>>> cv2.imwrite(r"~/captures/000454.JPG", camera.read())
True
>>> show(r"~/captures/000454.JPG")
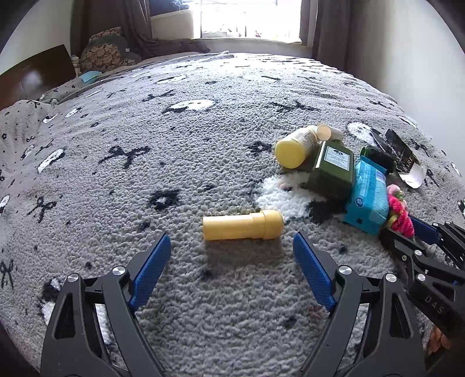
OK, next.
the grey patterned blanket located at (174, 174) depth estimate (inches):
6.7
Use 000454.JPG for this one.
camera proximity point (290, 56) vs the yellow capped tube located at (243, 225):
yellow capped tube located at (243, 225)
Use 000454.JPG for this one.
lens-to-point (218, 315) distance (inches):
3.4
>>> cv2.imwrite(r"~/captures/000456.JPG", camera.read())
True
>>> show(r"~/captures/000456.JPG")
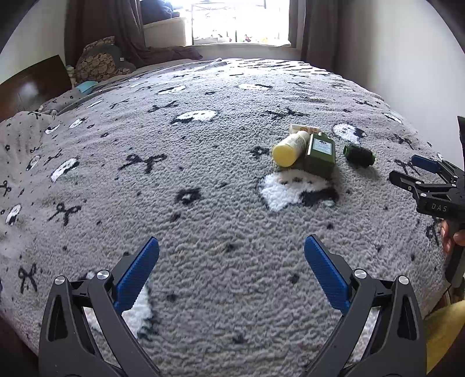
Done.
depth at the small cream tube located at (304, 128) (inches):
10.3
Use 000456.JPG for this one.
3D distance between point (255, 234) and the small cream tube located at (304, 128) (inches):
7.7
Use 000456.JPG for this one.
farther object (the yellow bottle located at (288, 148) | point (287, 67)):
point (287, 67)
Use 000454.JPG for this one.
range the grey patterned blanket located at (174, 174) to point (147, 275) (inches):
4.4
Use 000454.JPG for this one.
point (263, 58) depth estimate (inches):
30.5
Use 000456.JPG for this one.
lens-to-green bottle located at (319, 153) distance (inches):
8.0
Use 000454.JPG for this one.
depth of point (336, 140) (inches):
7.2
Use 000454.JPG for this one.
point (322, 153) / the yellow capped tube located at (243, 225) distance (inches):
4.1
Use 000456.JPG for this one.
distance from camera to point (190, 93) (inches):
17.1
